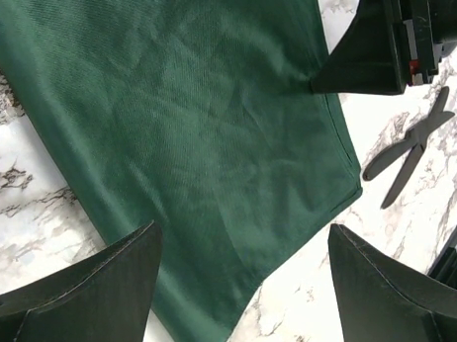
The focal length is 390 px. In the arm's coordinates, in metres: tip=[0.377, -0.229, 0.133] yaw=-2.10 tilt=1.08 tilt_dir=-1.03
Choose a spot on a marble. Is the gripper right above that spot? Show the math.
Marble: pixel (15, 226)
Spot straight below the gripper: (128, 217)
Error right in the image ≈ -0.058 m
Error up in the image ≈ -0.002 m
Image right, in the arm's axes = (cos(yaw), sin(yaw)) = (cos(-2.10), sin(-2.10)) = (-0.505, -0.863)
Image up, in the arm's axes = (-sin(yaw), cos(yaw)) = (0.863, -0.505)
Move = error right * image right + error up * image up = -0.058 * (-0.505, -0.863) + (-0.002) * (0.863, -0.505) = (0.028, 0.051) m
New position = tip + move = (0.377, -0.229) + (0.028, 0.051) = (0.405, -0.178) m
Distance to move = sqrt(0.028^2 + 0.051^2) = 0.058 m
Lined up (within 0.02 m)? 0.058 >= 0.02, so no
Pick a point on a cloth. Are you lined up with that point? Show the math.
Cloth: pixel (157, 61)
Spot straight below the gripper: (128, 217)
Error right in the image ≈ 0.017 m
Error up in the image ≈ 0.097 m
Image right, in the arm's axes = (cos(yaw), sin(yaw)) = (cos(-2.10), sin(-2.10)) = (-0.505, -0.863)
Image up, in the arm's axes = (-sin(yaw), cos(yaw)) = (0.863, -0.505)
Move = error right * image right + error up * image up = 0.017 * (-0.505, -0.863) + 0.097 * (0.863, -0.505) = (0.075, -0.064) m
New position = tip + move = (0.377, -0.229) + (0.075, -0.064) = (0.452, -0.293) m
Distance to move = sqrt(0.075^2 + (-0.064)^2) = 0.099 m
Lined up (within 0.02 m)? 0.099 >= 0.02, so no
